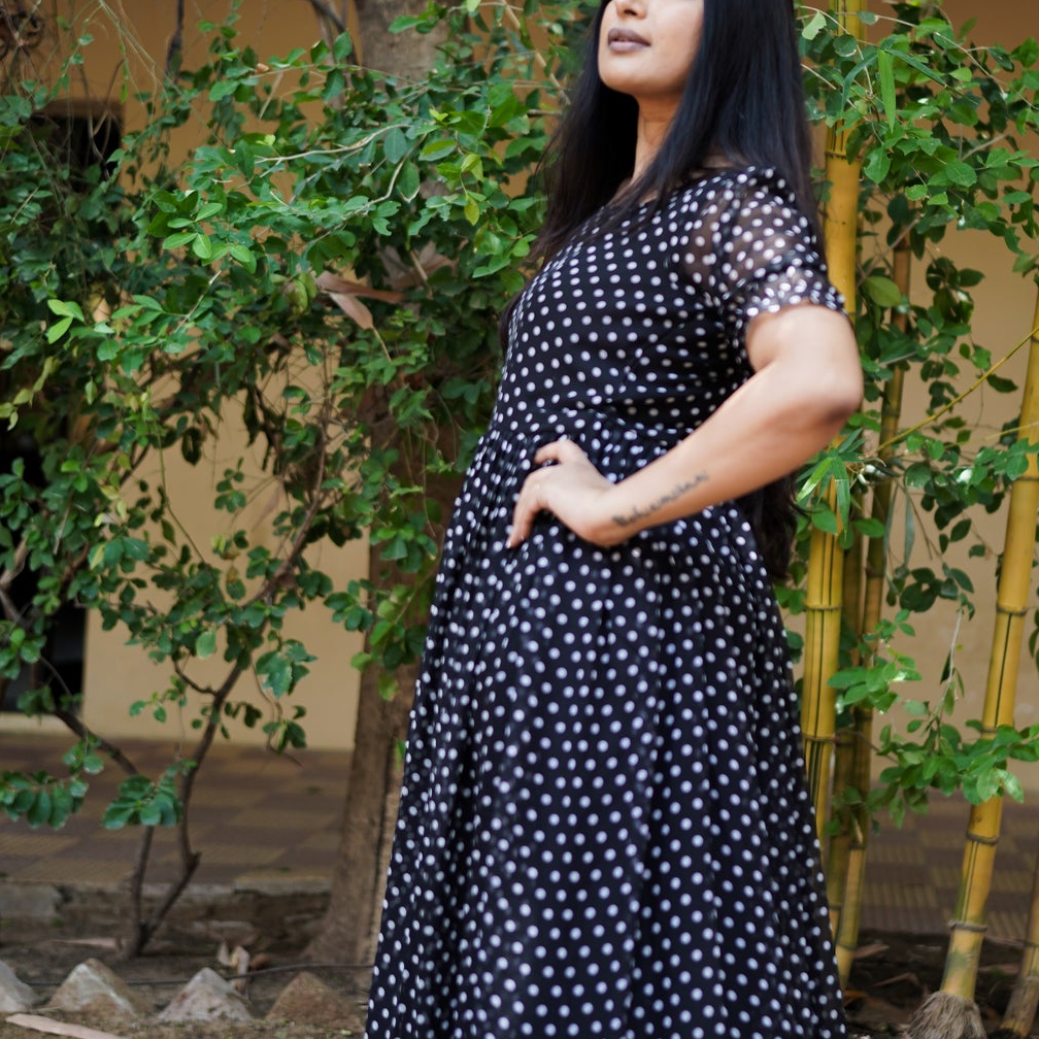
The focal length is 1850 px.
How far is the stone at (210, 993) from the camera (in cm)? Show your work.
Endpoints: (158, 1014), (251, 1014)
Real span ≈ 15.7 cm
Apparent span = 251 − 158 = 93 px
Distance from the camera = focal length × real span / apparent span = 1850 × 15.7 / 93 = 312.3 cm
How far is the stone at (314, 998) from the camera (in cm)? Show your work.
Endpoints: (267, 1013), (361, 1026)
Real span ≈ 16.3 cm
Apparent span = √((361 − 267)² + (1026 − 1013)²) = 95 px
Distance from the camera = focal length × real span / apparent span = 1850 × 16.3 / 95 = 317.4 cm
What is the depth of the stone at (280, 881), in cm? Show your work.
Endpoints: (233, 879), (330, 887)
Real span ≈ 21.7 cm
Apparent span = √((330 − 233)² + (887 − 879)²) = 97 px
Distance from the camera = focal length × real span / apparent span = 1850 × 21.7 / 97 = 413.9 cm
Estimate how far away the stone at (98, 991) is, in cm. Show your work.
Endpoints: (51, 997), (139, 1014)
Real span ≈ 15.1 cm
Apparent span = √((139 − 51)² + (1014 − 997)²) = 90 px
Distance from the camera = focal length × real span / apparent span = 1850 × 15.1 / 90 = 310.4 cm
